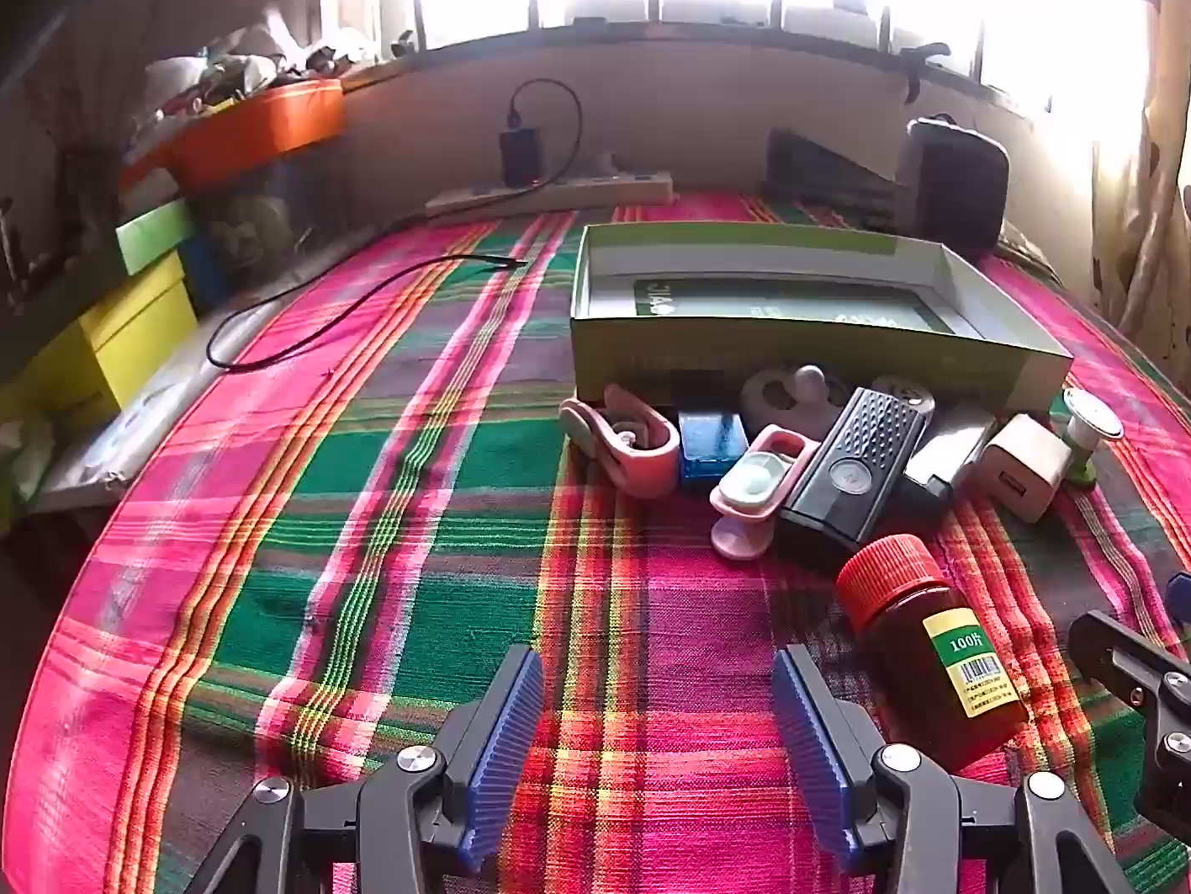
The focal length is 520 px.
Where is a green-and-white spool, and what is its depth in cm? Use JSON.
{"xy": [1090, 432], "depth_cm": 15.8}
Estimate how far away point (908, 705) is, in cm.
11.6
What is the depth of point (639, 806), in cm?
10.2
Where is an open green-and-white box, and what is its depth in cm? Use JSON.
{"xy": [791, 343], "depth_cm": 18.2}
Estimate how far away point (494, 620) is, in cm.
13.6
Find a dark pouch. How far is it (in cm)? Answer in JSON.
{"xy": [955, 179], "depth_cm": 33.9}
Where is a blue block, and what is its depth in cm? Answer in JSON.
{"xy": [711, 449], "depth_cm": 16.1}
